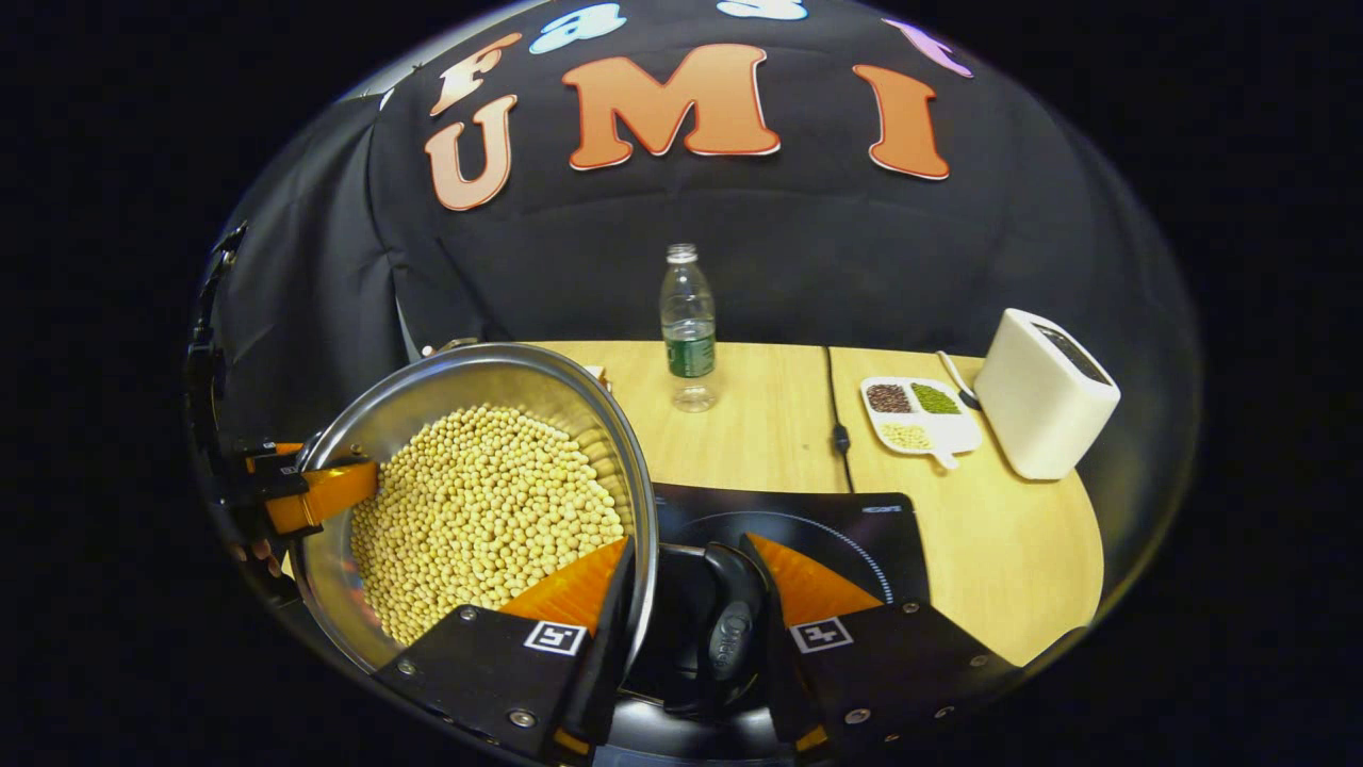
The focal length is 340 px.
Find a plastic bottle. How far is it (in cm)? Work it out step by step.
Position in the image: (688, 299)
Edges: (663, 329), (715, 326)
Apparent size = sqrt((715 - 663)^2 + (329 - 326)^2) = 52 px
Actual size ≈ 5.9 cm
Distance = focal length * actual size / apparent size = 340 * 5.9 / 52 = 38.6 cm
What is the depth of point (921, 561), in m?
0.176
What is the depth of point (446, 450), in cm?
20.7
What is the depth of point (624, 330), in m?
0.684
